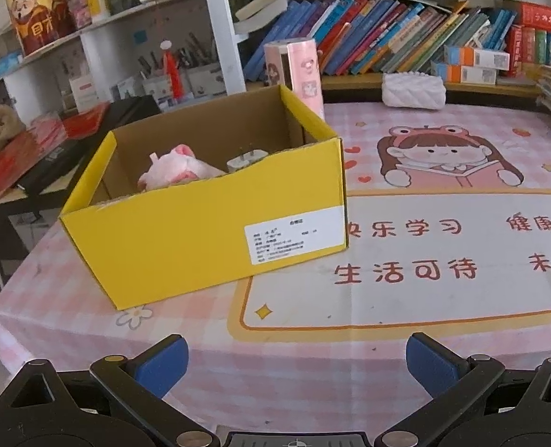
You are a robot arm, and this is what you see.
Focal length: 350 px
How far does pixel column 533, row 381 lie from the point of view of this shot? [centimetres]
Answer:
6.5 centimetres.
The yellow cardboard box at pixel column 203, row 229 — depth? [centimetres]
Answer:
28.4 centimetres.
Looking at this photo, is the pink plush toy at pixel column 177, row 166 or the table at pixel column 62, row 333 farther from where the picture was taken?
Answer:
The table.
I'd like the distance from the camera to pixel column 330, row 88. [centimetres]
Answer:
71.4 centimetres.
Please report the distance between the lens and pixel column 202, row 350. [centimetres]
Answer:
26.9 centimetres.
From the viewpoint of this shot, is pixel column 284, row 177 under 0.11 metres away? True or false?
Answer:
False.
